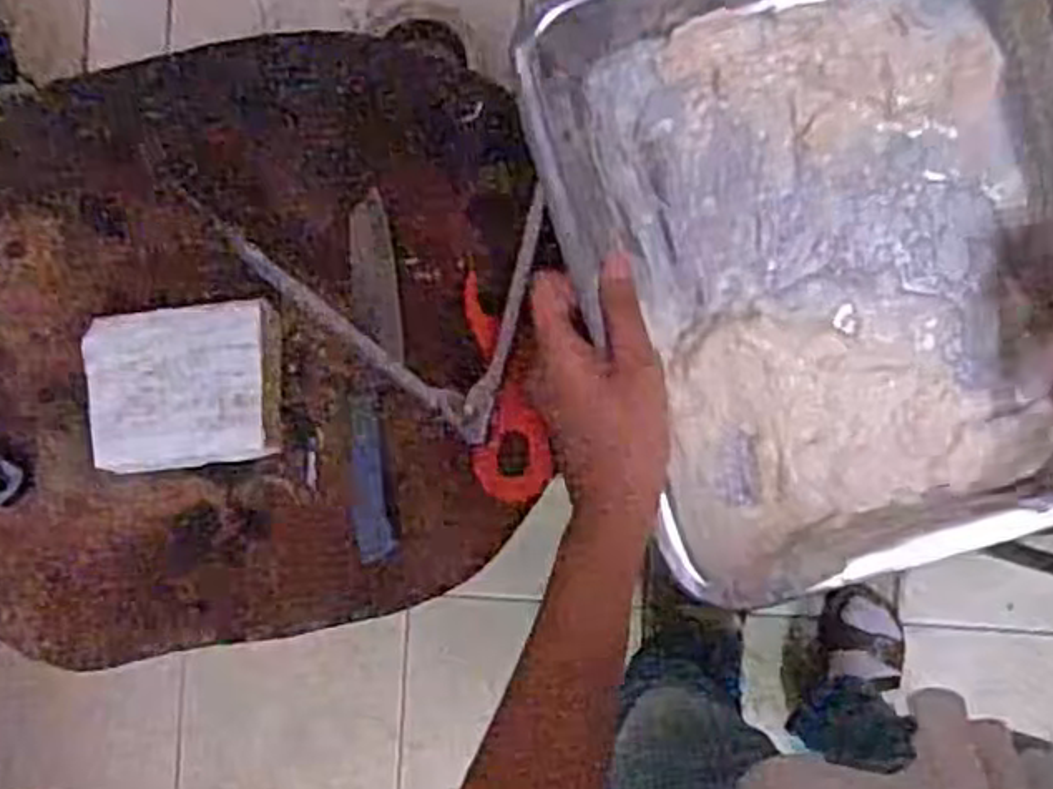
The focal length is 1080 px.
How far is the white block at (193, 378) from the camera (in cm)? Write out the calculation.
Edges: (86, 388), (281, 388)
True span across the line of sight ≈ 9.8 cm
Apparent span = 281 − 86 = 195 px
Depth = focal length × true span / apparent span = 1080 × 9.8 / 195 = 54.3 cm
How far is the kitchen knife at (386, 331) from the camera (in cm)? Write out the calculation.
Edges: (375, 190), (375, 566)
True span across the line of sight ≈ 19.0 cm
Apparent span = 566 − 190 = 376 px
Depth = focal length × true span / apparent span = 1080 × 19.0 / 376 = 54.6 cm
